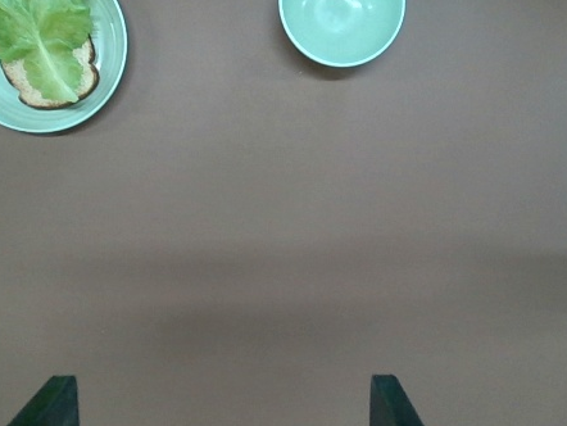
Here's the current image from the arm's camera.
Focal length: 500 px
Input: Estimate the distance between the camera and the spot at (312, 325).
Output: 61.7 cm
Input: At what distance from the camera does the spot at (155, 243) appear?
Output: 58.8 cm
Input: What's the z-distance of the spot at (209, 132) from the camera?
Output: 57.7 cm
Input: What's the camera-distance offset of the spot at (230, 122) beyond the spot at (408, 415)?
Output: 45.1 cm
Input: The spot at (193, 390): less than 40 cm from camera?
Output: No
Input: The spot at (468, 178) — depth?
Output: 61.1 cm
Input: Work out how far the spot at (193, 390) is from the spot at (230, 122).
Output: 33.1 cm
